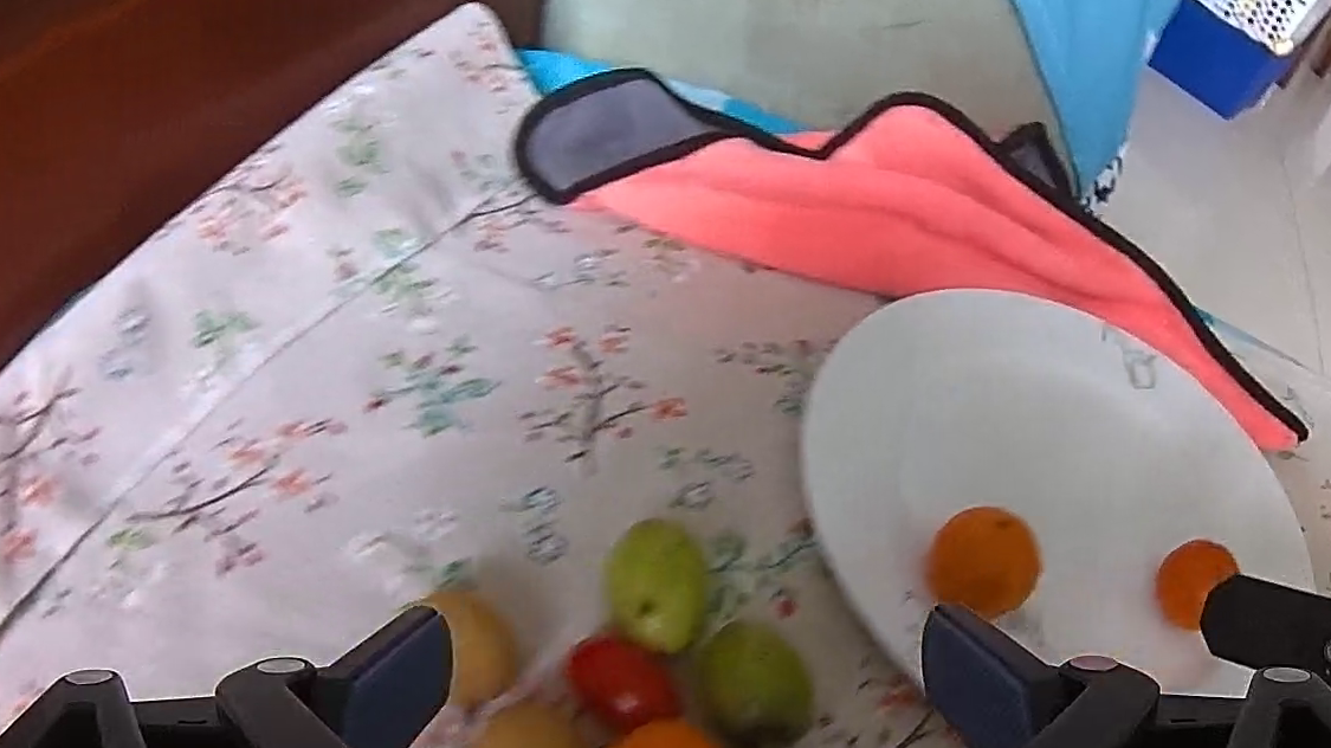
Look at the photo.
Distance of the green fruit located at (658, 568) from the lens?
22.5 cm
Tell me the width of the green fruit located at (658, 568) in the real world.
2.6 cm
